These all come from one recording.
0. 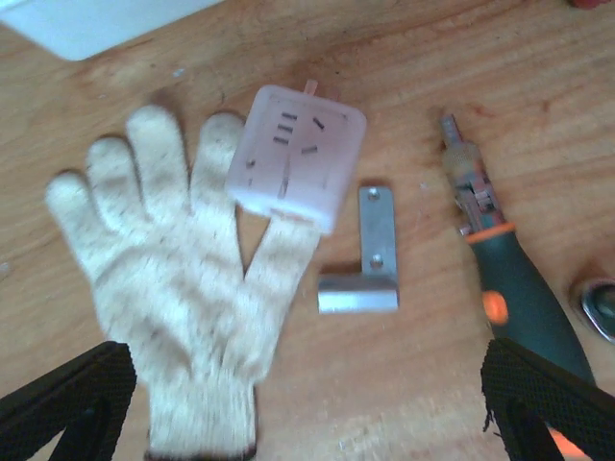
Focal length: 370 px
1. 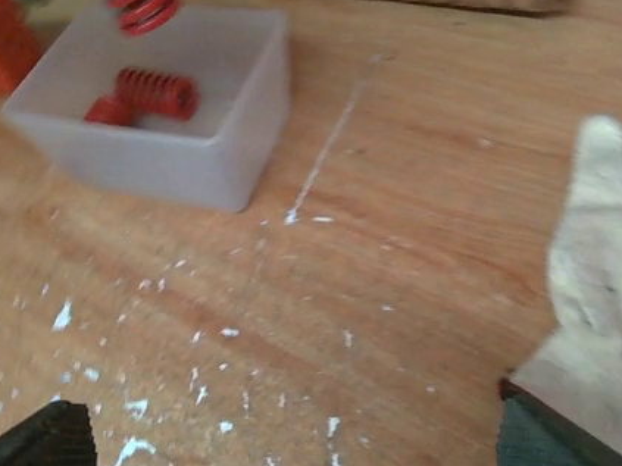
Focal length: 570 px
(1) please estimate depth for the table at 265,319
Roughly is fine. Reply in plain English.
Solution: The depth is 0.30 m.
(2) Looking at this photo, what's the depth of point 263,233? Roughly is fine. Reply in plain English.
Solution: 0.34 m, roughly.
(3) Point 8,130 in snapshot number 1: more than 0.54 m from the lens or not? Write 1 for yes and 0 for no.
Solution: 0
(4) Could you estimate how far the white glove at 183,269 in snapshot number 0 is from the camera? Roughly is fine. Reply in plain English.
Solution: It's roughly 0.23 m from the lens.
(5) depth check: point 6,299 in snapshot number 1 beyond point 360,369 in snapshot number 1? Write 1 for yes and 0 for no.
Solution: 1
